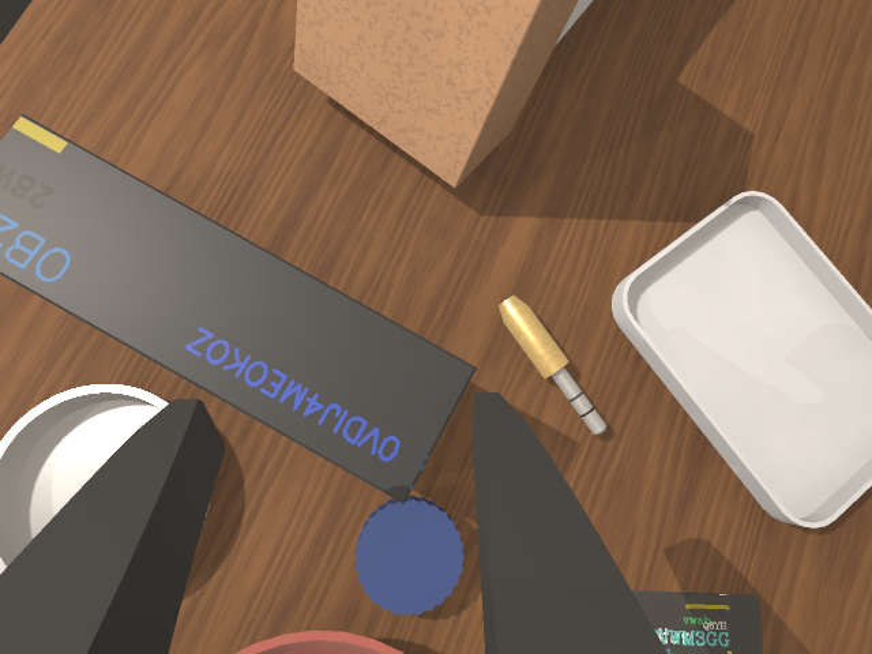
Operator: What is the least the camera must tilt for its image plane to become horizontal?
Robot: approximately 12°
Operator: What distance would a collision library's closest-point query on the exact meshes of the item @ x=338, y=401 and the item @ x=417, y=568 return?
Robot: approximately 0.2in
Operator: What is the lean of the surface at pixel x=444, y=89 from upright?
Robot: approximately 20°
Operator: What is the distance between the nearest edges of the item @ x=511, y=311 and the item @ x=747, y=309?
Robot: approximately 1.2in
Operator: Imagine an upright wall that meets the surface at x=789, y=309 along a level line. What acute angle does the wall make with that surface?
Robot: approximately 90°
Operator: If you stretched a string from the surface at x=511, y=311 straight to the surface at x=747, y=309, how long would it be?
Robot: approximately 4.2in
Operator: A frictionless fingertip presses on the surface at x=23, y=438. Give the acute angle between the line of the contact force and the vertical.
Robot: approximately 81°
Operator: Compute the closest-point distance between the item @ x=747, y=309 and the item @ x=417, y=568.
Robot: approximately 4.1in
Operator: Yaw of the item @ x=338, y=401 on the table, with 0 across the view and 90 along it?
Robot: approximately 29°
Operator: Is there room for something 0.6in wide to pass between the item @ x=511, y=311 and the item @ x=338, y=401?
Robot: yes
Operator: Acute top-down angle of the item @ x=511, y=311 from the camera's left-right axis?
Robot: approximately 55°
